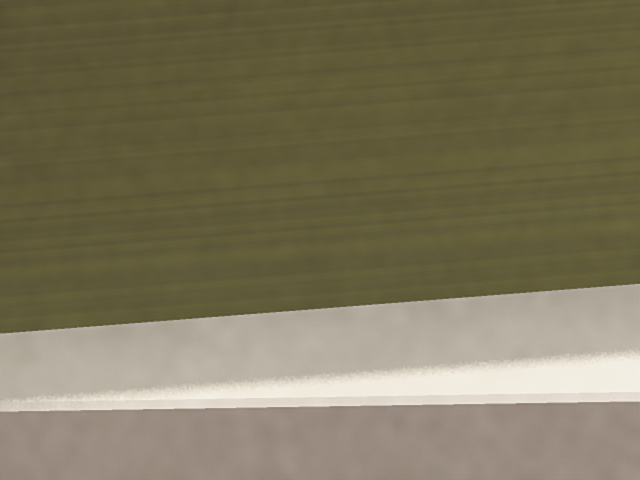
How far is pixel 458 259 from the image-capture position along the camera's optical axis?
68.4 centimetres

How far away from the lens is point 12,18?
0.65 metres

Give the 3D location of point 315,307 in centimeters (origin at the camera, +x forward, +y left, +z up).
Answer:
(68.7, 0.1, -2.1)

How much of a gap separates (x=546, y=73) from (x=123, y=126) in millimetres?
128

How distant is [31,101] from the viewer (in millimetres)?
657

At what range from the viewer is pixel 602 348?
64.9 cm

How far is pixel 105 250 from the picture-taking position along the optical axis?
676 millimetres

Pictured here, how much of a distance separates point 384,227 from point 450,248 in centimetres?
2.2

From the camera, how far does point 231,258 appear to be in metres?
0.68

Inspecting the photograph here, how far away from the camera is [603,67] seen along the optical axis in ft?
2.18

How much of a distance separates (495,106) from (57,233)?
139 millimetres

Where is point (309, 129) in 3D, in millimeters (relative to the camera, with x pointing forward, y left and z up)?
(665, 3, 33)

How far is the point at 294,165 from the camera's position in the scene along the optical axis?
2.196ft

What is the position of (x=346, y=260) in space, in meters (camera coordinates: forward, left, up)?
(0.682, -0.008, -0.006)

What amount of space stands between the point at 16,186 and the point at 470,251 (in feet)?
0.46

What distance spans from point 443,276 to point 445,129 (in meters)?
0.05

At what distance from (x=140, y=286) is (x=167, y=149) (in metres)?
0.05

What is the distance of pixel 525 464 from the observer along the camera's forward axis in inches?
24.83
